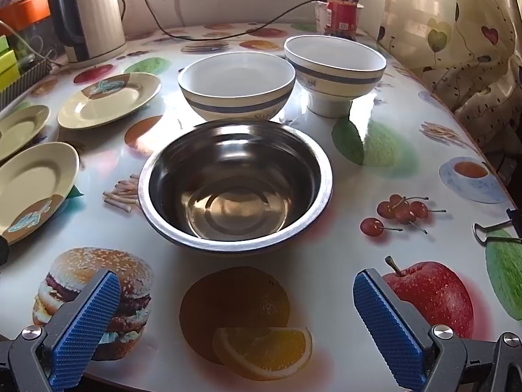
Input: Width of the steel bowl located at x=235, y=183 please.
A: 3.1 inches
B: 8.1 inches
C: 1.9 inches
D: 5.0 inches
Output: D
Input: What's the straight distance from the low bowl located at x=235, y=86 over to the footed bowl located at x=334, y=70?
A: 4.1 inches
B: 2.5 inches
C: 6.8 inches
Output: A
Input: Which one's further back, the footed bowl located at x=334, y=70 or the low bowl located at x=235, y=86?
A: the low bowl
B: the footed bowl
Output: A
Input: How much distance separates the camera from the steel bowl located at x=235, y=183?
A: 5.7 inches
B: 3.6 inches
C: 8.8 inches
Output: C
